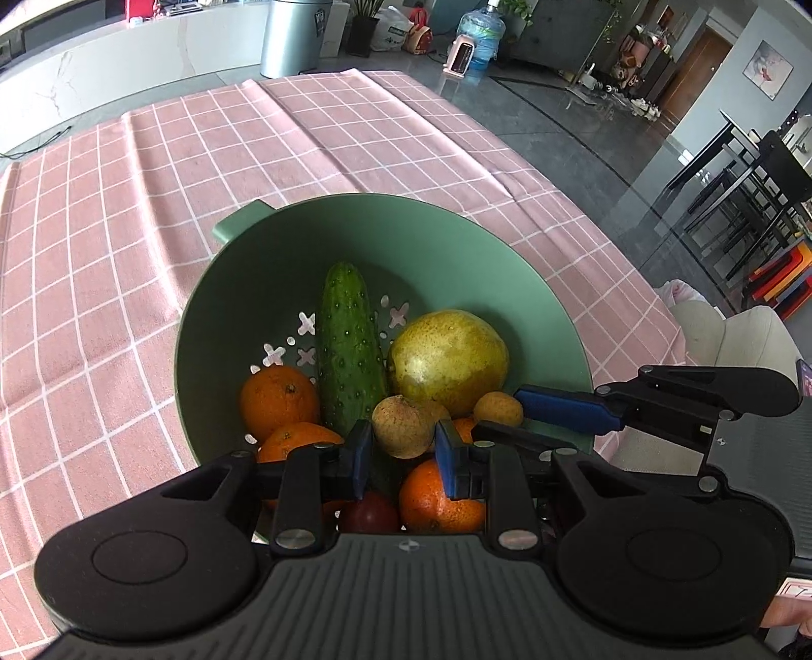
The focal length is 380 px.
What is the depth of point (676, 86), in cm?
314.9
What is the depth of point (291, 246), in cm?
19.6
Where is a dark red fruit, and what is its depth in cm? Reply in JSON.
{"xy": [367, 513], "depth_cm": 14.6}
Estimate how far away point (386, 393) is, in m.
0.20
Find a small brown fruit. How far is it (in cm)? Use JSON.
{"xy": [400, 426], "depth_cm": 14.5}
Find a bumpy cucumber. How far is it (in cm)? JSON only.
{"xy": [350, 355], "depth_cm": 19.3}
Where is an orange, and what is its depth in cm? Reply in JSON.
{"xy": [278, 400], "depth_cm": 17.4}
